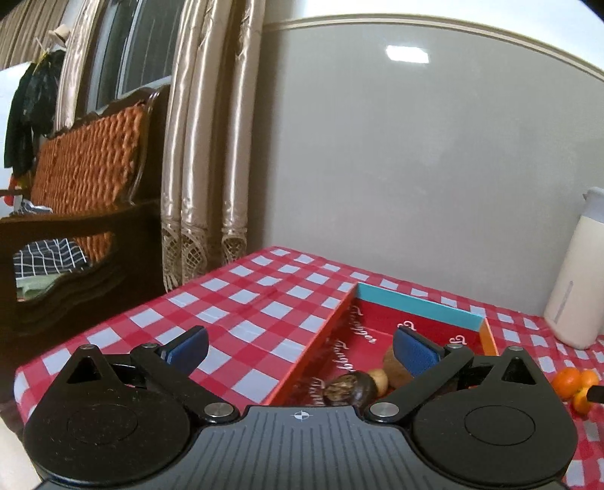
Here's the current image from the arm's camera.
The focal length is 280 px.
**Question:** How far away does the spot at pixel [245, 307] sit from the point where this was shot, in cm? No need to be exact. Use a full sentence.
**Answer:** The spot at pixel [245, 307] appears at a camera distance of 36 cm.

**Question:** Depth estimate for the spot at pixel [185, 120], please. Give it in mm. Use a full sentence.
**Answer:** The spot at pixel [185, 120] has a depth from the camera of 513 mm.

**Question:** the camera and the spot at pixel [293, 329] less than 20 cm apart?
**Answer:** nope

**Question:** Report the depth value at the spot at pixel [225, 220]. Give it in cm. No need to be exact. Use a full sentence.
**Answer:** From where the picture was taken, the spot at pixel [225, 220] is about 61 cm away.

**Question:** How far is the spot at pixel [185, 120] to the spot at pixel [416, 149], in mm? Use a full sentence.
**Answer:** As the crow flies, the spot at pixel [185, 120] to the spot at pixel [416, 149] is 477 mm.

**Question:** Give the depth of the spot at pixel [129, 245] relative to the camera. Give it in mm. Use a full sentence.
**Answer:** Looking through the camera, the spot at pixel [129, 245] is about 633 mm away.

